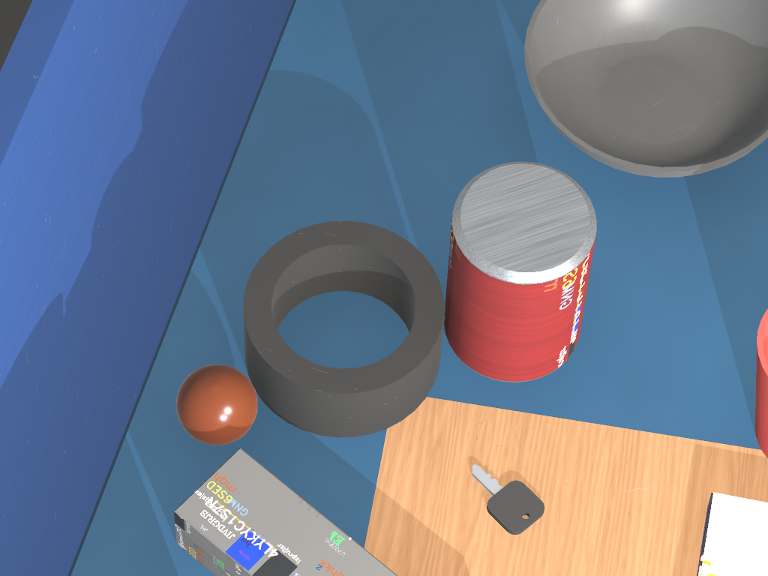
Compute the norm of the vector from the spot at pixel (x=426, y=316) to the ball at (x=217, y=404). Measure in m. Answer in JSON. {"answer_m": 0.12}
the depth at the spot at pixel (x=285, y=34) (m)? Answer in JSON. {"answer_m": 1.60}
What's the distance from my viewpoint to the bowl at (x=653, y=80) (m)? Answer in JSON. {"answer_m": 1.58}
